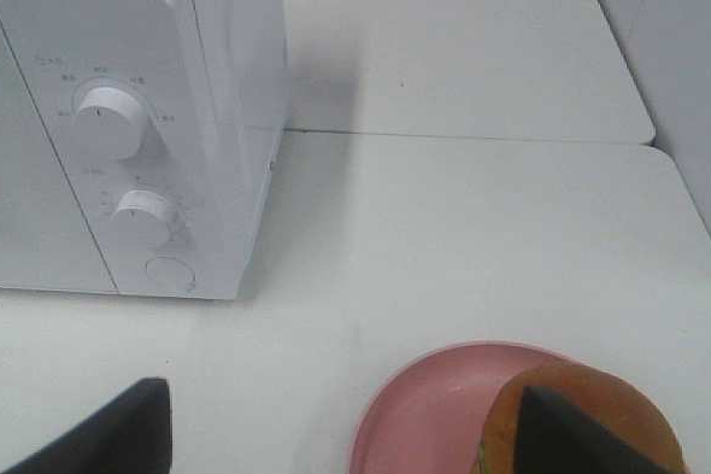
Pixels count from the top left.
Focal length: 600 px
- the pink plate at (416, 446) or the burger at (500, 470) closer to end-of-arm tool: the burger
